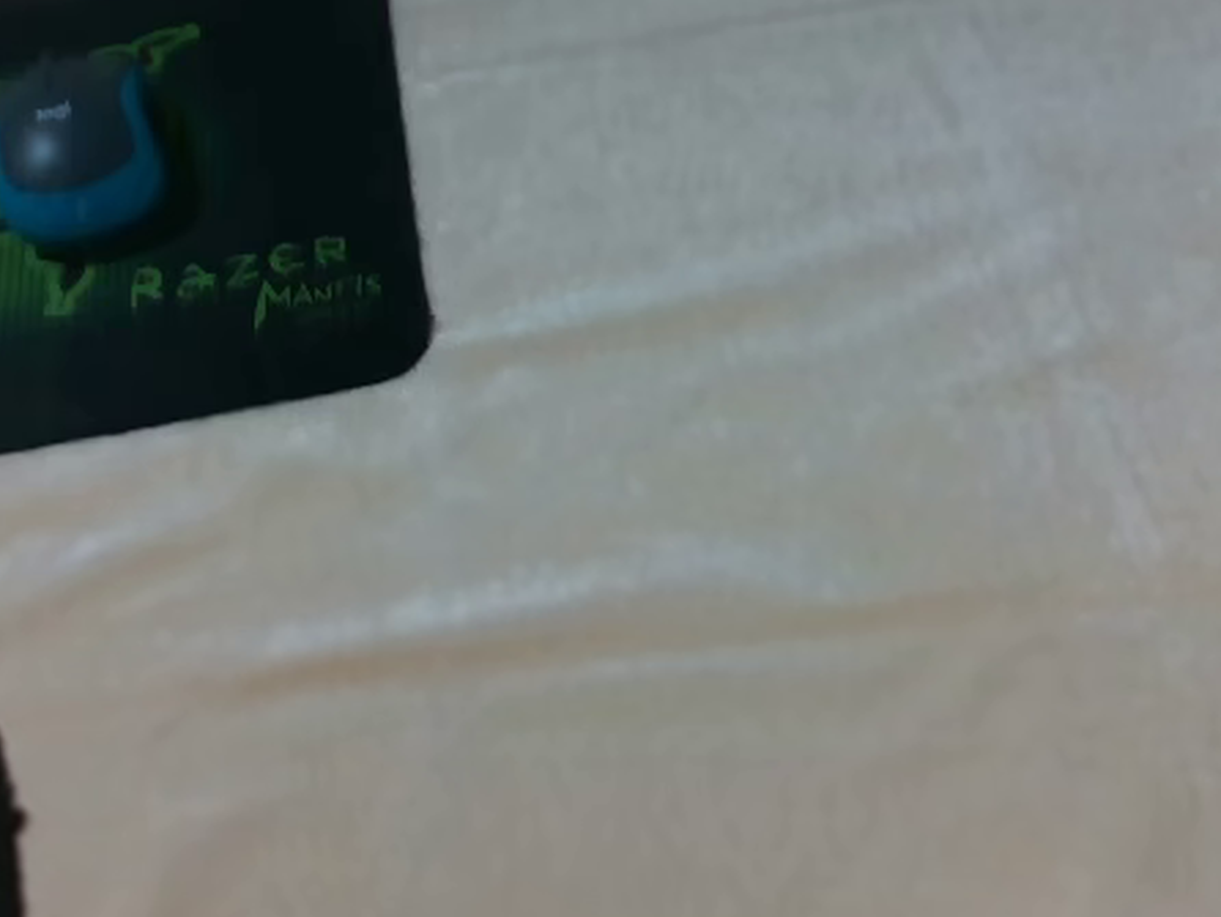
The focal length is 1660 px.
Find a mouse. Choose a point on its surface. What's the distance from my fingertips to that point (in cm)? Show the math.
Where the fingertips would meet: at (630, 813), depth ≈ 12.0 cm
Mouse: at (72, 146), depth ≈ 54.0 cm
Forward = object depth - fingertip depth = 54.0 - 12.0 = 42.0 cm
Right of the fingertips ≈ -17.1 cm
Down from the fingertips ≈ -11.1 cm
Distance = sqrt(forward^2 + right^2 + down^2) = sqrt(42.0^2 + (-17.1)^2 + (-11.1)^2) = 46.7 cm
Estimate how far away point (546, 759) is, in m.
0.41
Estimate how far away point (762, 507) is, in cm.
46.0
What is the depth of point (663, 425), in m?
0.48
